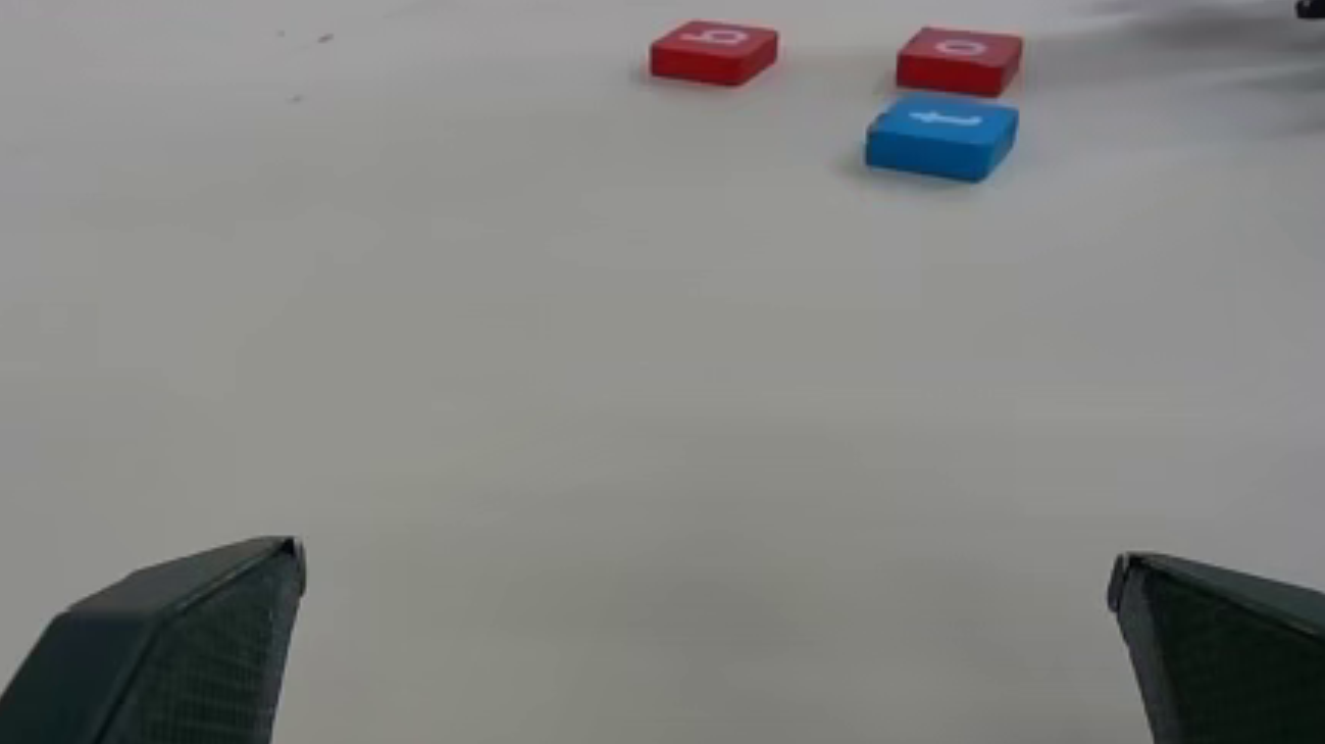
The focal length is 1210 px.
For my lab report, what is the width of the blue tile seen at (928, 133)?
3.4 cm.

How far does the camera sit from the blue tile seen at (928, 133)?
29.2 cm.

